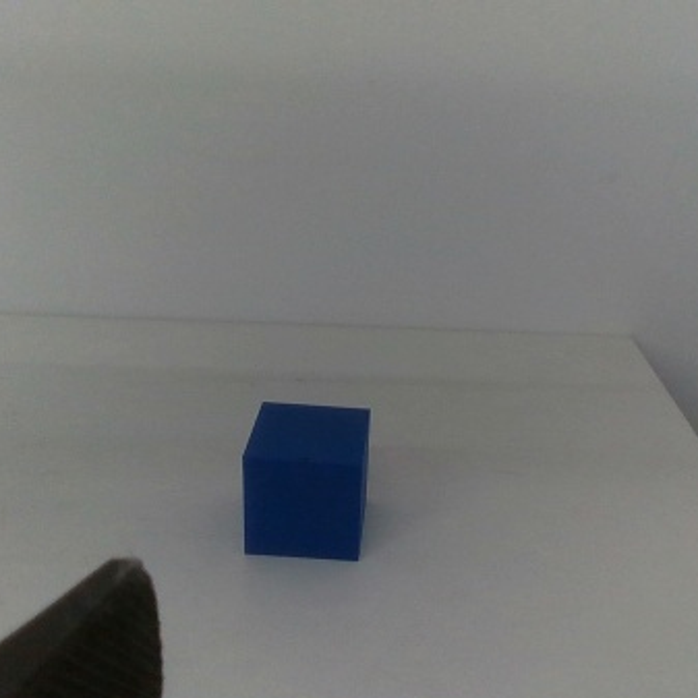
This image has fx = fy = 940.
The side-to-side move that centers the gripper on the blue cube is 4.7 centimetres left.
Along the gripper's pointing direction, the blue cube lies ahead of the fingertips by 26.6 centimetres.
